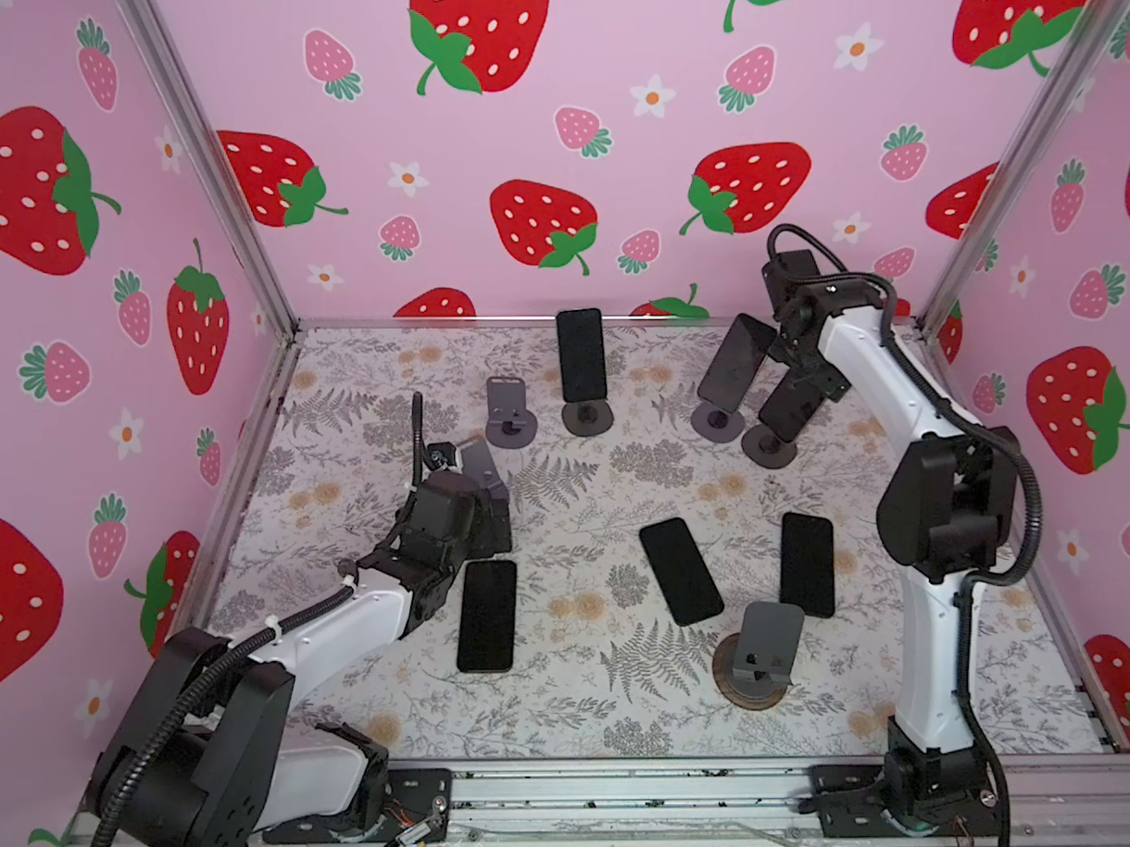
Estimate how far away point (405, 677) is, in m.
0.848
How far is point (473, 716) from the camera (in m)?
0.819
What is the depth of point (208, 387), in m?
1.028
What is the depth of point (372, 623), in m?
0.577
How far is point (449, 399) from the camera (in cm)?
112.5
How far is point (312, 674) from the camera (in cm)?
50.2
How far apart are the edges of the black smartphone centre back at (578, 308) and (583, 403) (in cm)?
14.5
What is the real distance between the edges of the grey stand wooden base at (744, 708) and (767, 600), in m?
0.156
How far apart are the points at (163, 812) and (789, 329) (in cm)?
68.1
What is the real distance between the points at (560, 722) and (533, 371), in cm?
55.9
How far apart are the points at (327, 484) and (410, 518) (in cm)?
37.8
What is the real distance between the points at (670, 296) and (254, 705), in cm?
96.7
